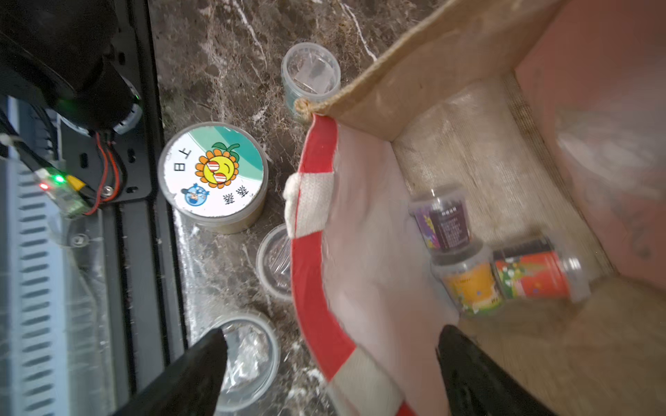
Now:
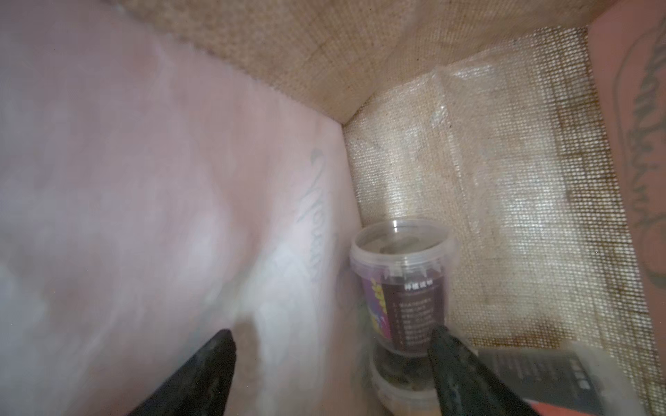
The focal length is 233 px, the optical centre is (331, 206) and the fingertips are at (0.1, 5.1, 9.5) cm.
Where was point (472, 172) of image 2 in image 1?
[471, 153]
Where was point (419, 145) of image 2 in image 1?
[438, 144]
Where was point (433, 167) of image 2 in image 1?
[448, 155]
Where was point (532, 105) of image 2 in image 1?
[497, 110]
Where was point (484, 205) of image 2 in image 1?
[481, 169]
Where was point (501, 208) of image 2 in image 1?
[492, 169]
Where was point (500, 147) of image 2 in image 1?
[484, 136]
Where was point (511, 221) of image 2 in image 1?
[499, 175]
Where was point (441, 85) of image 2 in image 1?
[444, 110]
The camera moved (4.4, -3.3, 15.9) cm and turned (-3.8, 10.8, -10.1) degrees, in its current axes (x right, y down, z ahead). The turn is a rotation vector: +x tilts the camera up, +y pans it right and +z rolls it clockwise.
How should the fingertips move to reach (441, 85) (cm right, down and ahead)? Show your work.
Same point in image 1: (444, 110)
Lens distortion: small, but non-square pixels can throw off triangulation
Depth ~ 15.8 cm
Right of the camera ~ 7.5 cm
Down from the camera ~ -7.7 cm
From the fingertips = (right, down, depth) - fingertips = (7.5, -7.7, 15.8) - (0.1, 5.1, 9.5) = (7.4, -12.8, 6.3) cm
Between the fingers? no
